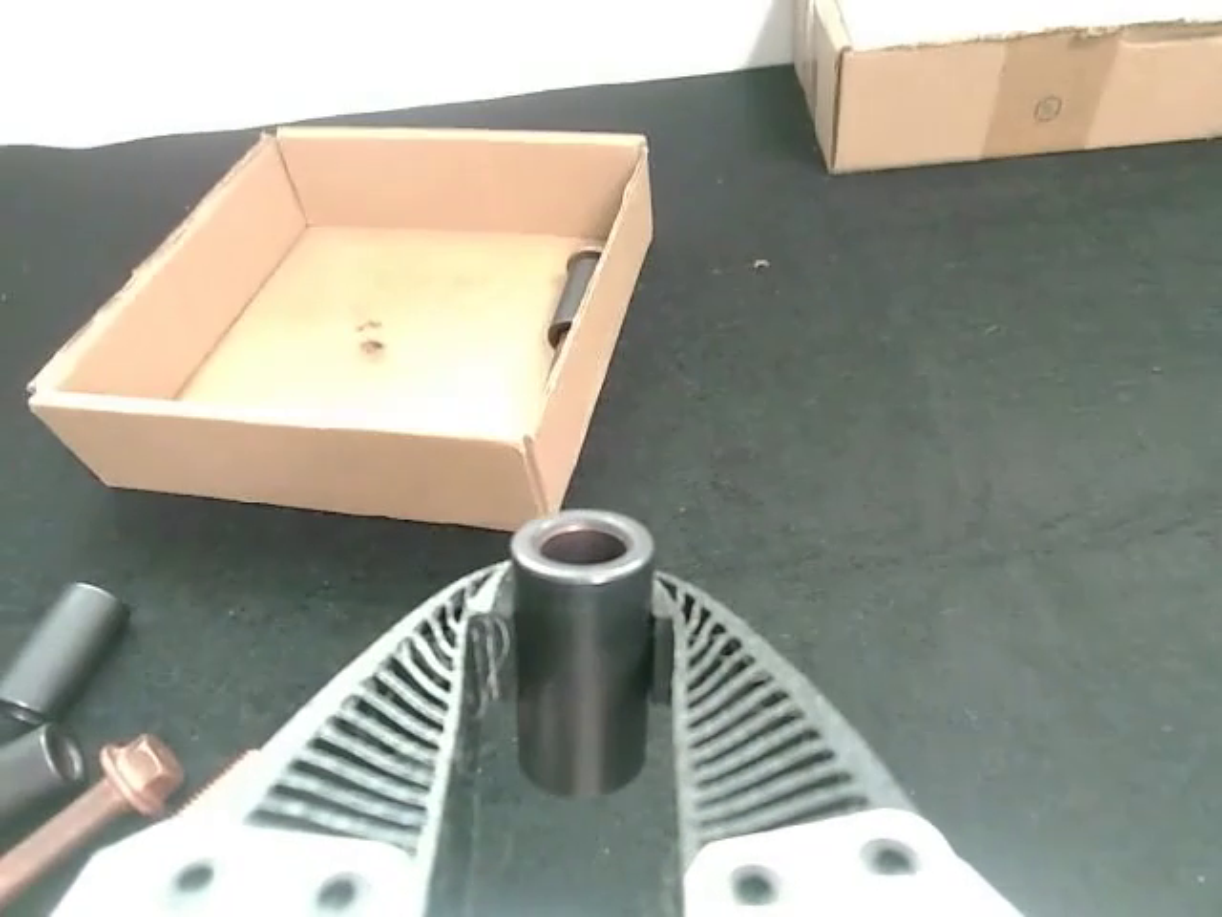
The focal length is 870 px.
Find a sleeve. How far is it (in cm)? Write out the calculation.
Pixel: (577, 694)
Edge pixels: (581, 510), (587, 797)
Span in pixels = √((587 − 581)² + (797 − 510)²) = 287 px
Physical span ≈ 4.1 cm
Distance from the camera = focal length × physical span / span in pixels = 870 × 4.1 / 287 = 12.4 cm
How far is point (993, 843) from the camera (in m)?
0.189
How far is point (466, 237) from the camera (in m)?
0.368
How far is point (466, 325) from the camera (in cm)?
33.1
